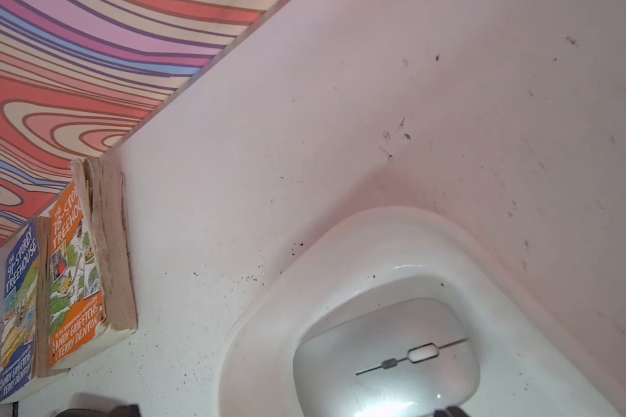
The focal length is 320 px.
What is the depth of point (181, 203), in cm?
33.7
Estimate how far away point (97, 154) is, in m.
0.479
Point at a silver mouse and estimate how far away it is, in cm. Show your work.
Position in the image: (391, 366)
Edges: (298, 397), (468, 340)
Span in the image = sqrt((468 - 298)**2 + (397 - 340)**2) = 179 px
True span ~ 10.7 cm
Distance from the camera = focal length * true span / span in the image = 320 * 10.7 / 179 = 19.1 cm
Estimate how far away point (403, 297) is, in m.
0.205
